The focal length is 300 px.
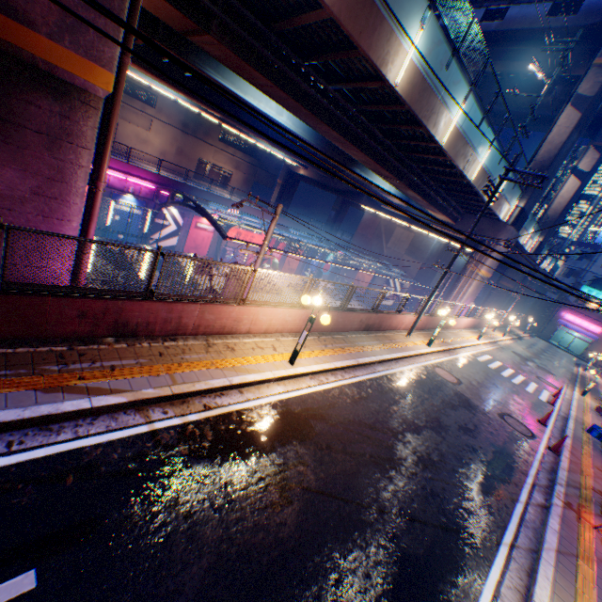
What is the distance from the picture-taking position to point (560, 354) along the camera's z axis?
4041cm

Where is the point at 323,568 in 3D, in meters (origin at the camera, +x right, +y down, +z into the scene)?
(0.33, 4.01, 4.52)

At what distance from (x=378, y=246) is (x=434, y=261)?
314 inches

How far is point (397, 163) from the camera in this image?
1873 centimetres

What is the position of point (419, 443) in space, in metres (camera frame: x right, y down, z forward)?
(3.34, 4.00, 8.45)

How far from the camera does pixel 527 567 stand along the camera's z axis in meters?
6.07

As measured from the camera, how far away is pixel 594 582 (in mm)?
6188

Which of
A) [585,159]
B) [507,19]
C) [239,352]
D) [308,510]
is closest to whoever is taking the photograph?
[308,510]

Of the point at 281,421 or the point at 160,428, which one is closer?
the point at 160,428

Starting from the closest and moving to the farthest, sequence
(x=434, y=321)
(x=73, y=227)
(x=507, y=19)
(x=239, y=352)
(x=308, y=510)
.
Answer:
1. (x=308, y=510)
2. (x=73, y=227)
3. (x=239, y=352)
4. (x=434, y=321)
5. (x=507, y=19)

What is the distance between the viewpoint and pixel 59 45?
5.23 meters

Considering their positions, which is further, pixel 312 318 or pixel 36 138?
pixel 312 318

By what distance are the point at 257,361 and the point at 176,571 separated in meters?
4.93

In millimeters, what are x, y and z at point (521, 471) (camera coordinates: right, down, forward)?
(6836, 5291, 9328)

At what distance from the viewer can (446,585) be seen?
5.06 m

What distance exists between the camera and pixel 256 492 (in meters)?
5.16

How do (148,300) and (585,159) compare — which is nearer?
(148,300)

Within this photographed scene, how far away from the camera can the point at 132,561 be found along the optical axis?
146 inches

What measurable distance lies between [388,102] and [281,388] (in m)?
12.8

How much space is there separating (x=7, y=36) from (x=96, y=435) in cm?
660

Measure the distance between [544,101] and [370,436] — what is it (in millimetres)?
44215

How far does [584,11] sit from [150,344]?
36961mm

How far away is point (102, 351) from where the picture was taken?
6344 mm
